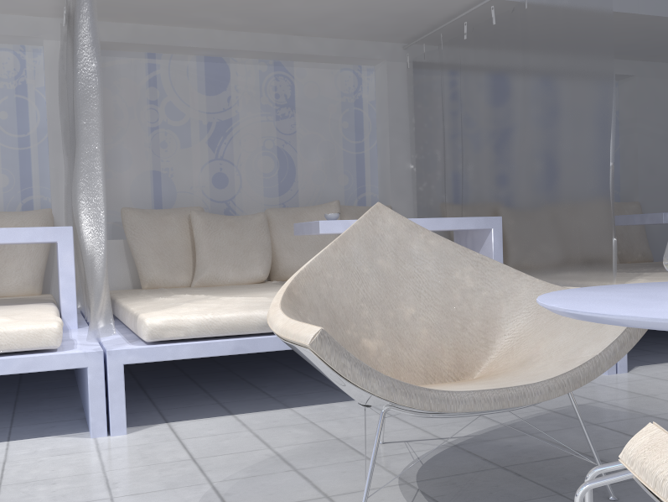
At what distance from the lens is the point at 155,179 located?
4793 mm

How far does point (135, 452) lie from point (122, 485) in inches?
12.8

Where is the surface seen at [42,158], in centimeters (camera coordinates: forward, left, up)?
(455, 177, 56)

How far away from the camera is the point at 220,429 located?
8.50ft

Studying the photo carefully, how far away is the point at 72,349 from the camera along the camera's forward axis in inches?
102

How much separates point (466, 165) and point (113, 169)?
7.19 ft

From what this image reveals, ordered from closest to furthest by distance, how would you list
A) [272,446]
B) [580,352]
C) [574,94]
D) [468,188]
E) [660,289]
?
1. [660,289]
2. [580,352]
3. [272,446]
4. [574,94]
5. [468,188]

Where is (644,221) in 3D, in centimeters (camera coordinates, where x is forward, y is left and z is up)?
(463, -193, 19)

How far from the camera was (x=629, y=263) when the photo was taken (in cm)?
573

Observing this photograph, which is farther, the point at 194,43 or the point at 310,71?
the point at 310,71

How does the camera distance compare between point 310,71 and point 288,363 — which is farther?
point 310,71

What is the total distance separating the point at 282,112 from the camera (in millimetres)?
5102

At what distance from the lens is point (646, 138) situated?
600cm

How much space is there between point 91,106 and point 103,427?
3.68 ft

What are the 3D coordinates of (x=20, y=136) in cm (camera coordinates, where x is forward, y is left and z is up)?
(450, 188, 69)

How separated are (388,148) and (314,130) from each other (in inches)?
20.7

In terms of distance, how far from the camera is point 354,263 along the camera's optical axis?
84.4 inches

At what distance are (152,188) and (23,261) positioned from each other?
945 mm

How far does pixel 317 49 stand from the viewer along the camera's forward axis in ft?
16.3

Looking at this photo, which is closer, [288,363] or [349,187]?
[288,363]

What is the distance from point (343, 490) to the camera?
1901 millimetres

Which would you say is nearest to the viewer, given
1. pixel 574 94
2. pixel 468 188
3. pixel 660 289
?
pixel 660 289

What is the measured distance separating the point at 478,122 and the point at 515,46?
0.50 meters
